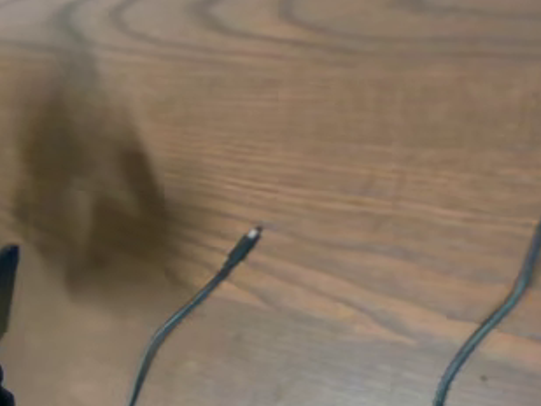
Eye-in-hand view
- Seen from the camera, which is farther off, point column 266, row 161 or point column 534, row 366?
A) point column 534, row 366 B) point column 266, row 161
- B)
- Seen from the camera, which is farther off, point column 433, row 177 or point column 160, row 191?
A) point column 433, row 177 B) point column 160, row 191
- B)
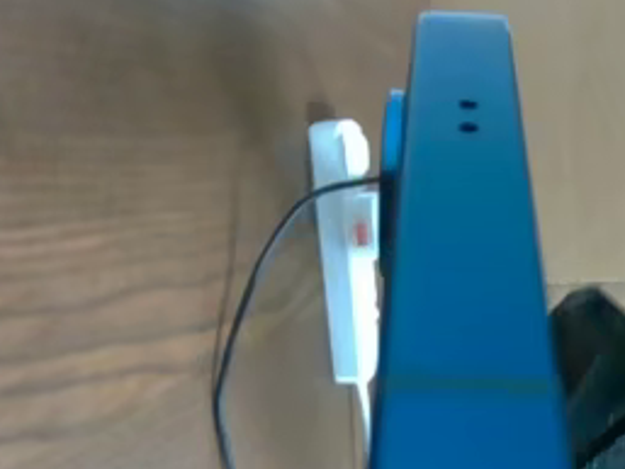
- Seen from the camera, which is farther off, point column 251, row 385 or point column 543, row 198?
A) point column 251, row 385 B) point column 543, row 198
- B)
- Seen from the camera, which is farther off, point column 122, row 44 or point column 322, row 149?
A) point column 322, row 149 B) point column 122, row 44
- A)
